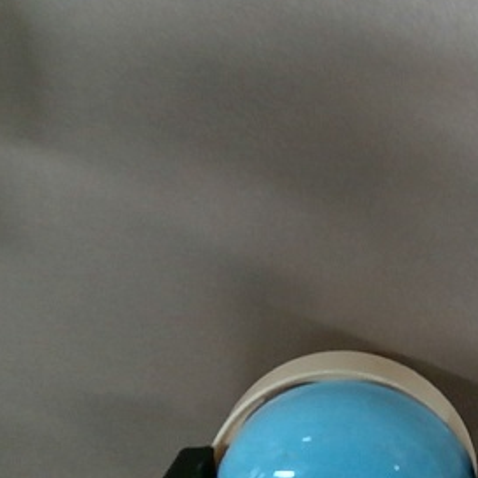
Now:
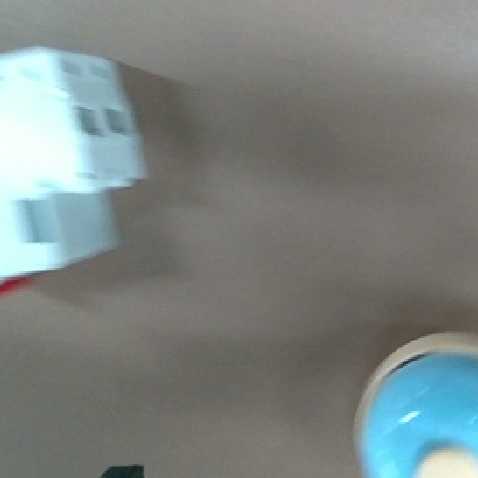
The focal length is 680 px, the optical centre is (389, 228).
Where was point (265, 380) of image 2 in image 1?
[109, 400]
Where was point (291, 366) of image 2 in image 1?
[147, 383]
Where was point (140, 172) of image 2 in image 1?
out of view
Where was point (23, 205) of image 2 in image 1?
out of view
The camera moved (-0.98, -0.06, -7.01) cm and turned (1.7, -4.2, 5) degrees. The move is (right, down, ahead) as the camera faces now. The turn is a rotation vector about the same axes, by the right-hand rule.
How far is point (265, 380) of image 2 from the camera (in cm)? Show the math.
Same point in image 1: (109, 400)
Lens distortion: small
Corrected for the turn = (109, 400) rotated by (-1.7, 4.2, -5) degrees = (180, 438)
Disparity in x = 180 - 265 = -85 px
Pixels from centre = 180 - 389 = -209 px
Depth = (focal length * move right - pixels from centre * move ahead) / disparity = (680 * (-0.98) - (-209) * (-7.01)) / (-85) = (-666.4 - 1465.09) / (-85) = -2131.49 / (-85) = 25.1 cm
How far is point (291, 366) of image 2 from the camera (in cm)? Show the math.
Same point in image 1: (147, 383)
Lens distortion: small
Corrected for the turn = (147, 383) rotated by (-1.7, 4.2, -5) degrees = (215, 419)
Disparity in x = 215 - 291 = -76 px
Pixels from centre = 215 - 389 = -174 px
Depth = (focal length * move right - pixels from centre * move ahead) / disparity = (680 * (-0.98) - (-174) * (-7.01)) / (-76) = (-666.4 - 1219.74) / (-76) = -1886.14 / (-76) = 24.8 cm
